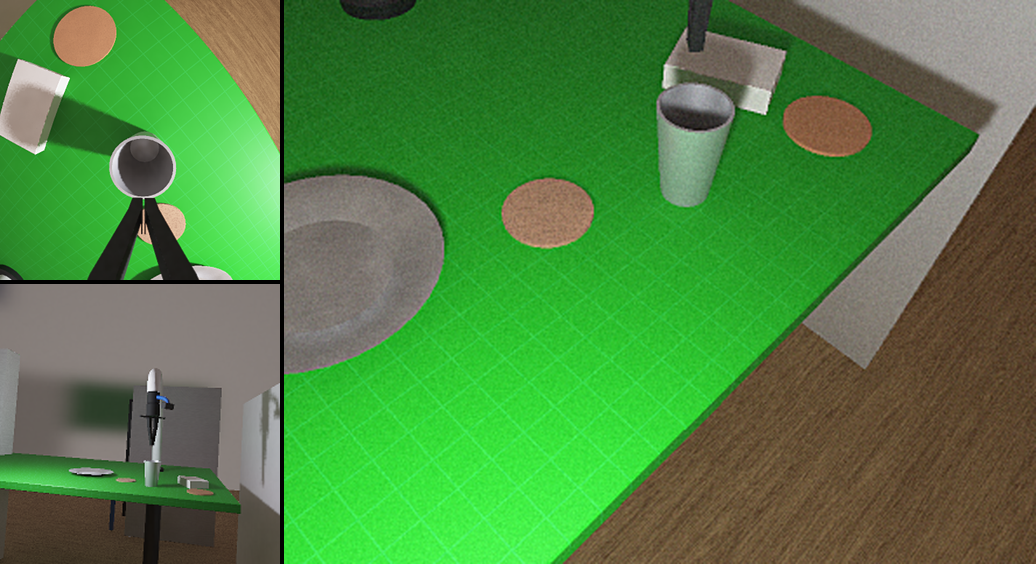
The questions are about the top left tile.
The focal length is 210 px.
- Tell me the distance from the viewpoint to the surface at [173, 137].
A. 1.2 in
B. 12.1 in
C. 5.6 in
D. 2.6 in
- B
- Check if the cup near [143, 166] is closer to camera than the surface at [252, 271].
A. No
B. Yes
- B
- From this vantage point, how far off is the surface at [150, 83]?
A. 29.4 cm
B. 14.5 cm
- A
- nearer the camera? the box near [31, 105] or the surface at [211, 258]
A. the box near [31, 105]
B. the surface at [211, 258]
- A
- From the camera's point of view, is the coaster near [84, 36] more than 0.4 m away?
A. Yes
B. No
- B
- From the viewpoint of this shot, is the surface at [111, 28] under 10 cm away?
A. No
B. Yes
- A
